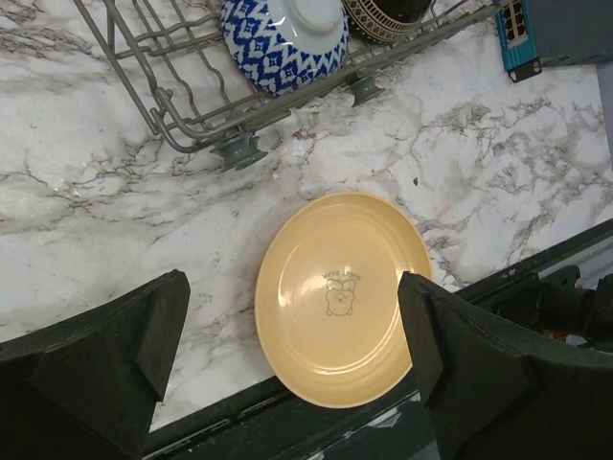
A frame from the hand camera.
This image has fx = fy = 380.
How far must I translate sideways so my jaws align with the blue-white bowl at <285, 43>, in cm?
1.2 centimeters to the left.
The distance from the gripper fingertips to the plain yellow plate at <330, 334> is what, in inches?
9.0 inches.
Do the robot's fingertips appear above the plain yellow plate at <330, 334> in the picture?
Yes.
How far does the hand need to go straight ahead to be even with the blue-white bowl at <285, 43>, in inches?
8.7 inches.
